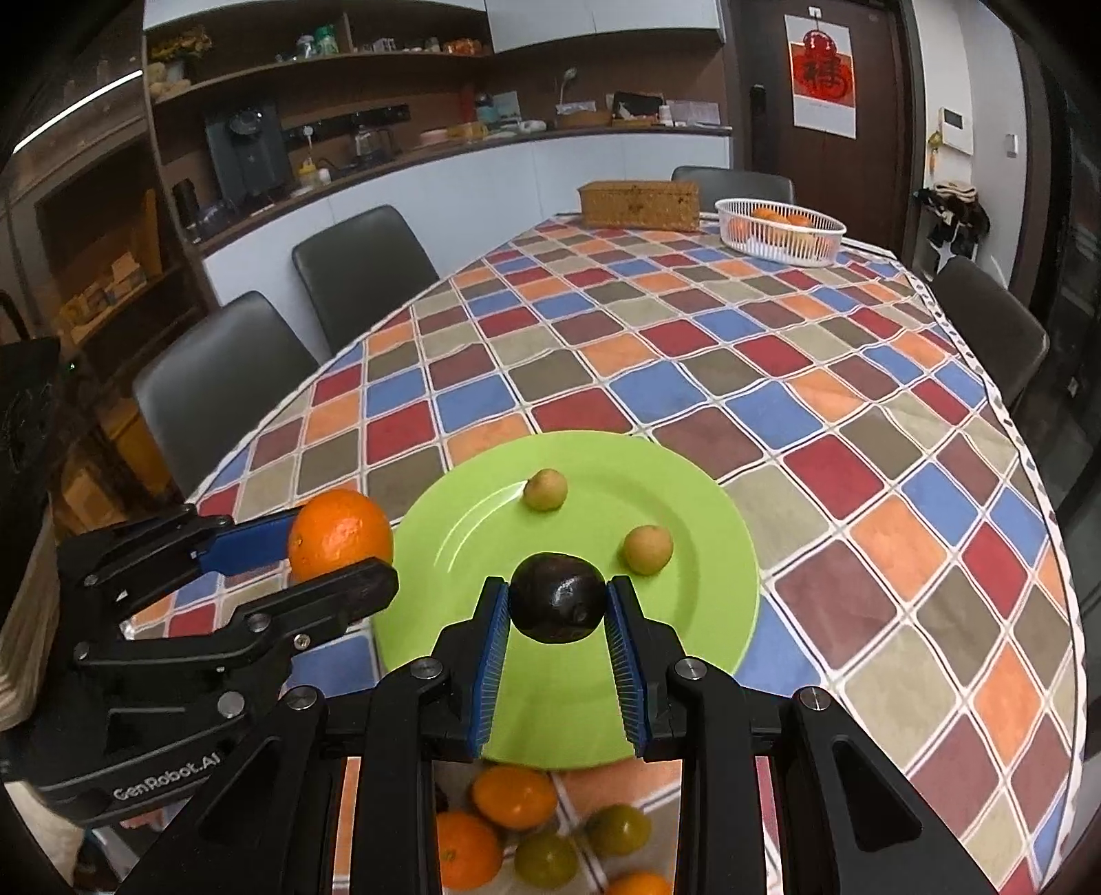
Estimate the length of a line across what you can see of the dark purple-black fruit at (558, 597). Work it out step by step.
Real size ~ 2.6 cm
Opposite edges: (558, 553), (558, 644)
Size in pixels = 644 - 553 = 91 px
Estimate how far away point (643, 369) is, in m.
0.393
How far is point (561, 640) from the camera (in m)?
0.115
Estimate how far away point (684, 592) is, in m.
0.222
